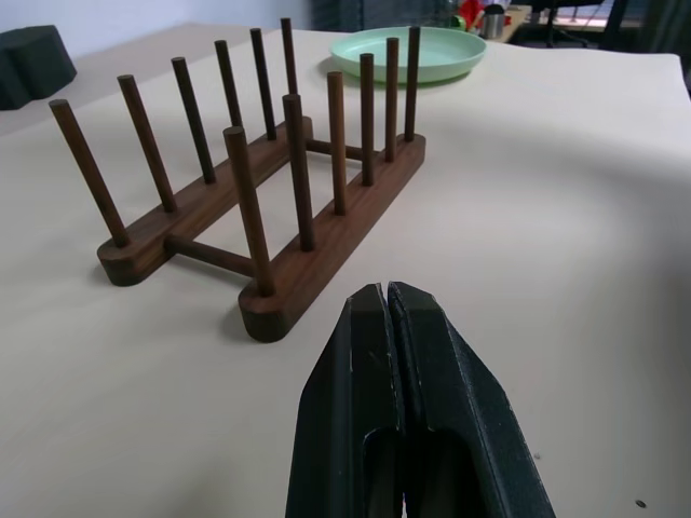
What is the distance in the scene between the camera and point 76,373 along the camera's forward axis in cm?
18.5

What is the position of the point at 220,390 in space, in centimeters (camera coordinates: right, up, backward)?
(-5.0, -5.3, -17.6)

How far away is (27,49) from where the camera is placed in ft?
1.533

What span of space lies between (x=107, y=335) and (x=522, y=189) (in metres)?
0.265

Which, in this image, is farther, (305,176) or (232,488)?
(305,176)

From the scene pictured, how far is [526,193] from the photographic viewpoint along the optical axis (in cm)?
28.9

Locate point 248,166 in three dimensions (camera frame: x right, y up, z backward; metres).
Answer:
(-0.035, 0.035, -0.158)

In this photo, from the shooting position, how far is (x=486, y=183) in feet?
0.990

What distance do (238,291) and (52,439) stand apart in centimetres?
9.8

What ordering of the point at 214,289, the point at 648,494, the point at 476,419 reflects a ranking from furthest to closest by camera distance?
the point at 214,289
the point at 648,494
the point at 476,419

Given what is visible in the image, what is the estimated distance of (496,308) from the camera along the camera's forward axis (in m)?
0.207

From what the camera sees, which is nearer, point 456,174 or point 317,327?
point 317,327

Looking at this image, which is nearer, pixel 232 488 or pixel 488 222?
pixel 232 488

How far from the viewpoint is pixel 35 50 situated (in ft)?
1.570

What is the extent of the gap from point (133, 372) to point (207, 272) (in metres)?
0.069

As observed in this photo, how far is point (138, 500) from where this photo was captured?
142 mm

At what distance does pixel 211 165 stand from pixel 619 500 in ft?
0.860

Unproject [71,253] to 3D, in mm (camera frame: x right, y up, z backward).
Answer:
(-162, 5, -257)

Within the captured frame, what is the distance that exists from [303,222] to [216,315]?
0.204 ft

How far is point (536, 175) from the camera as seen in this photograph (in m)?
0.309

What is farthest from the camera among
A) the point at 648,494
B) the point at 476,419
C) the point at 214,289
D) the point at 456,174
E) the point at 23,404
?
the point at 456,174

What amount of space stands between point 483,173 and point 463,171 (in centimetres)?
1.4

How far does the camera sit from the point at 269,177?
0.320m
